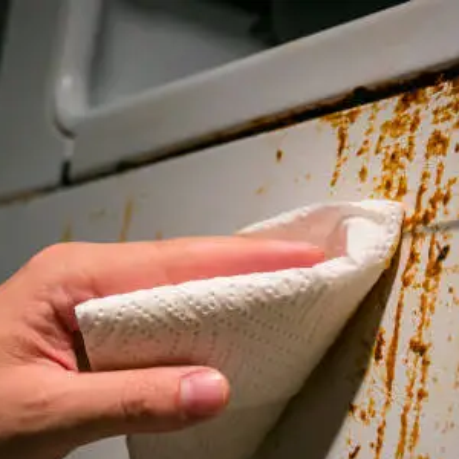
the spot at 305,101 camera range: 63.6 centimetres
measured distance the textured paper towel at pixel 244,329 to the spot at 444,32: 15.2 centimetres
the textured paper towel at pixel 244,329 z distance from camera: 55.7 centimetres
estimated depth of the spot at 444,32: 57.8 centimetres
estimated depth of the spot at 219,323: 55.3 centimetres
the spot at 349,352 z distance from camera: 58.8 centimetres
